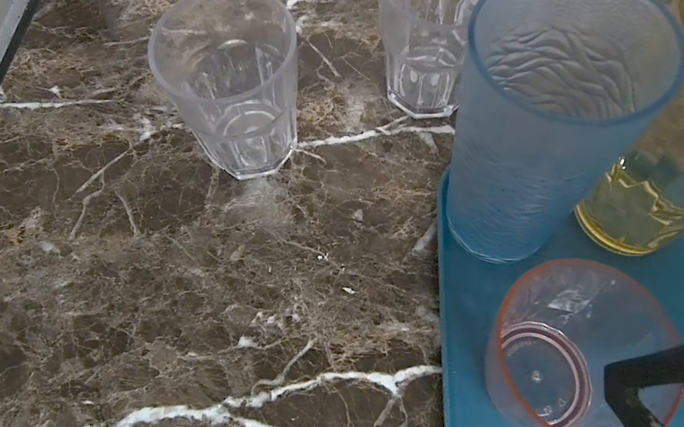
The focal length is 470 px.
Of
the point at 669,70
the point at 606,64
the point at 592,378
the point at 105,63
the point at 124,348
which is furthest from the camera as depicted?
the point at 105,63

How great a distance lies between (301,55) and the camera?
15.08 inches

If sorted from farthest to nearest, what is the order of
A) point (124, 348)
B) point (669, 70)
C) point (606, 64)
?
point (124, 348) → point (606, 64) → point (669, 70)

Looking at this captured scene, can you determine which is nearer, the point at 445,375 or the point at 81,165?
the point at 445,375

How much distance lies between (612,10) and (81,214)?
330mm

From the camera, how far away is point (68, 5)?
0.415 m

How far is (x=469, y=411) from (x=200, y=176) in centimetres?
22.5

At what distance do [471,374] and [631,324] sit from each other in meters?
0.087

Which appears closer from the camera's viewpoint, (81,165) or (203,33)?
(203,33)

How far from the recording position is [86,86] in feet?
1.229

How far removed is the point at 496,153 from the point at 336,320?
139 mm

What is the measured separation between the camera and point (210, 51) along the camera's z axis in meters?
0.309

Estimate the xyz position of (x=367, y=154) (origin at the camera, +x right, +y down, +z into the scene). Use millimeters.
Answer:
(18, -39, 340)

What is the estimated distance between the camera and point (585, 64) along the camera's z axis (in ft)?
0.724

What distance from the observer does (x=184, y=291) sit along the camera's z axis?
0.300m

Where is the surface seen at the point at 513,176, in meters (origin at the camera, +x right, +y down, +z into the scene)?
(0.076, -0.015, 0.210)

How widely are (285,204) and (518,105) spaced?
184 millimetres

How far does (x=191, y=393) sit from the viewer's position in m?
0.273

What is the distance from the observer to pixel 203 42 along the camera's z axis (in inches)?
11.86

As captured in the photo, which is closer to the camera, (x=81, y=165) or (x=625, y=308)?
(x=625, y=308)

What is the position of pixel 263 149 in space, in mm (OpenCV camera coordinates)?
(-51, -38, 305)

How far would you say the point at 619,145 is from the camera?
183 mm

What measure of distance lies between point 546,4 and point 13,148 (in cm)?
36.5
